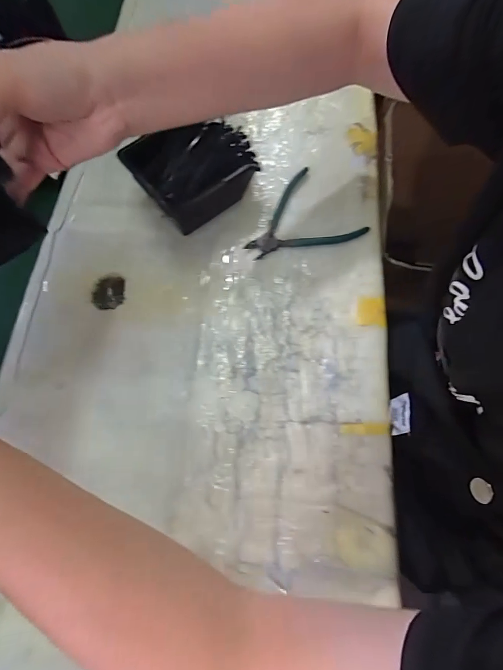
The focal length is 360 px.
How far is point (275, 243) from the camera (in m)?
0.439
